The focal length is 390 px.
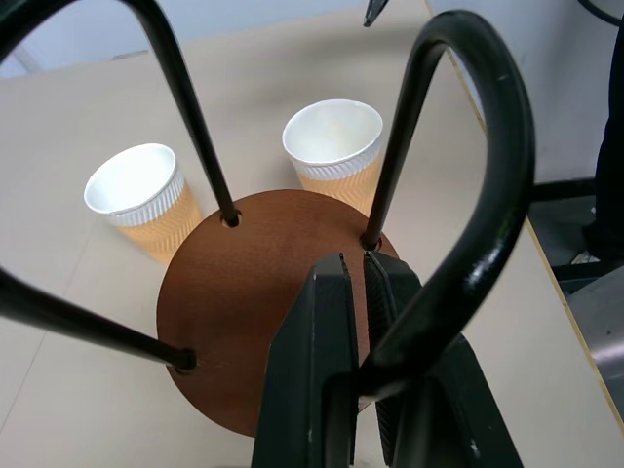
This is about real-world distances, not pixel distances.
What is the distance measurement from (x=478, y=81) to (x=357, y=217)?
0.305ft

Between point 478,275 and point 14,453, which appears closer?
point 478,275

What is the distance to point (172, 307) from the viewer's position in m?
0.137

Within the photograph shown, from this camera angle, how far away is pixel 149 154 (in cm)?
31.4

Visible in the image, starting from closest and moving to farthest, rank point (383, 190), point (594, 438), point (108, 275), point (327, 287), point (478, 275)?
1. point (478, 275)
2. point (327, 287)
3. point (383, 190)
4. point (594, 438)
5. point (108, 275)

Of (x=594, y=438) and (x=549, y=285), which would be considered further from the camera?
(x=549, y=285)

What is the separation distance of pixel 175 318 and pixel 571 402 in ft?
0.732

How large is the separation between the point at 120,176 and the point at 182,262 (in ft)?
0.705

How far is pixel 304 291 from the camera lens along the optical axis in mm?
76

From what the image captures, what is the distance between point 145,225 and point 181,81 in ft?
0.718

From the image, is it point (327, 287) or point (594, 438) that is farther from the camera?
point (594, 438)

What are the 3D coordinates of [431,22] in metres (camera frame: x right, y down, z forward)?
(0.021, -0.038, 0.068)

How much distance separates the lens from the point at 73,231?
0.392 meters

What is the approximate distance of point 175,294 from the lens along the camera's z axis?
139mm

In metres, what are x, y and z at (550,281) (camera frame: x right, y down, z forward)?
(0.164, 0.031, 0.262)

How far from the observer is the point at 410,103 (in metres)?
0.082

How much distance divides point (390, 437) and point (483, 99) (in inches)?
2.37

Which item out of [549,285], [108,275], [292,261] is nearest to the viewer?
[292,261]

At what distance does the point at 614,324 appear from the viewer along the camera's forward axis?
362mm

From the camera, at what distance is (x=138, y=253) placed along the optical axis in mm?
354

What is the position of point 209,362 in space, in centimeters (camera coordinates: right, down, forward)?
(-3.5, 4.3, 12.9)

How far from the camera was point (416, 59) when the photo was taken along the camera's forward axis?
7.4 cm
